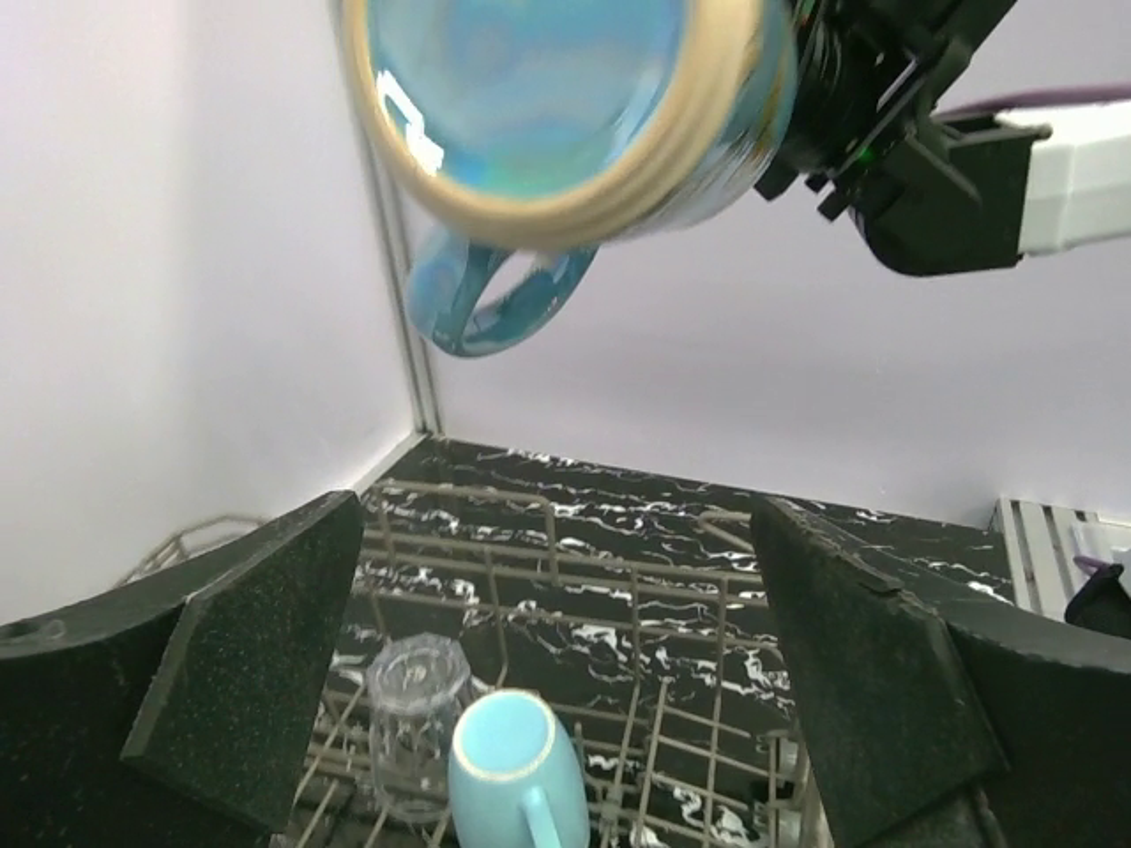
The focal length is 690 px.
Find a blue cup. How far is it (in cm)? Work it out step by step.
Location: (516, 781)
Edges: (449, 768), (580, 768)
Size in the image = 580 - 449 = 131 px
True size ≈ 7.5 cm
Distance = focal length × true size / size in the image = 690 × 7.5 / 131 = 39.5 cm
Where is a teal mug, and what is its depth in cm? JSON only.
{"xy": [555, 128], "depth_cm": 13.1}
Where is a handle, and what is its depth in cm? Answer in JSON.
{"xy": [449, 278], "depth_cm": 16.2}
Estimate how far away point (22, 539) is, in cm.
53.0
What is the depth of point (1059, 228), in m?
0.290
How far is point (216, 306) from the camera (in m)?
0.663
